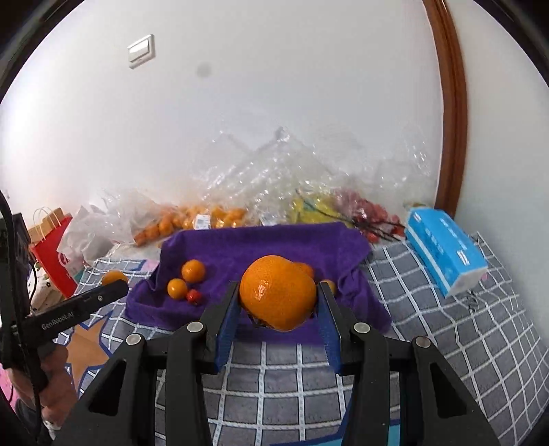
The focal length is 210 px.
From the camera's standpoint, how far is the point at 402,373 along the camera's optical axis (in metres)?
0.059

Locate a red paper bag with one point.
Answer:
[51,250]

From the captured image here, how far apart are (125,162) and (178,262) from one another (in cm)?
39.4

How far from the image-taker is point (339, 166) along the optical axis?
474mm

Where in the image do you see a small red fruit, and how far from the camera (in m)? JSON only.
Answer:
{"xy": [193, 295], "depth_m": 0.285}

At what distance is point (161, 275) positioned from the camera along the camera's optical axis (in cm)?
31.8

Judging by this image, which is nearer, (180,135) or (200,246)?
(200,246)

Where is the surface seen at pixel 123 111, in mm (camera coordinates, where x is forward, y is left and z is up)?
(400, 439, 346)

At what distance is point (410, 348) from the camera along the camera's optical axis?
0.204 ft

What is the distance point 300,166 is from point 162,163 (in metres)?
0.377

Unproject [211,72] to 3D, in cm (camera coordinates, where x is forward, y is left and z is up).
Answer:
(36.8, 15.5, 37.6)

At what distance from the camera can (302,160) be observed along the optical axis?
385 mm

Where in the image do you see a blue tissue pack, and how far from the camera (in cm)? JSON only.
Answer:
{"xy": [446, 250], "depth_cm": 23.4}

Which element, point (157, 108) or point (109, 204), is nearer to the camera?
point (109, 204)

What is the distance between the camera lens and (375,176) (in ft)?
1.421

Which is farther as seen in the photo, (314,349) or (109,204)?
(109,204)

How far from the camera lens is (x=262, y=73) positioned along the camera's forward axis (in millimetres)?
374

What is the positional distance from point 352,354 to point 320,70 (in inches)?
20.13

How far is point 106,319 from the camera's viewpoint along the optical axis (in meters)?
0.263

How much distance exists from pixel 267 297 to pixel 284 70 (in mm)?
478

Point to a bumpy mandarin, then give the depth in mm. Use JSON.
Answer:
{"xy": [278, 292], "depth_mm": 98}
